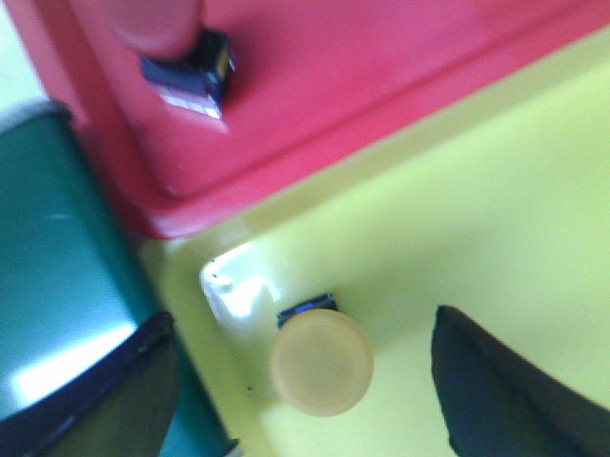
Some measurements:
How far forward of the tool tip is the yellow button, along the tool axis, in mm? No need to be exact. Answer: 47 mm
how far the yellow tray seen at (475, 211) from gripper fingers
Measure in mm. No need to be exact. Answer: 167 mm
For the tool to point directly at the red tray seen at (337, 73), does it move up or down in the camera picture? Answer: up
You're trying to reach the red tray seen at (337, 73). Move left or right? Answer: right
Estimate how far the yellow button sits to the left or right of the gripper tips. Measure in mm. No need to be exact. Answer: 4 mm to the right
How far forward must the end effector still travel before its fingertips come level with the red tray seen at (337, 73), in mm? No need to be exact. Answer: 173 mm
